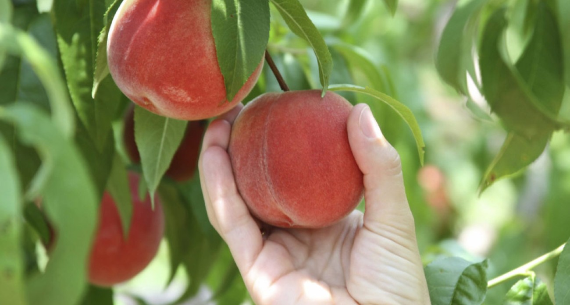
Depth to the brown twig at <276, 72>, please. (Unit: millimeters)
511 mm
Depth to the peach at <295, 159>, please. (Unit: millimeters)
480 mm
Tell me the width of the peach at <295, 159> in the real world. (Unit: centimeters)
7.3 cm
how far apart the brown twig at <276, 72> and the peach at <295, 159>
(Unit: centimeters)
5.7 cm
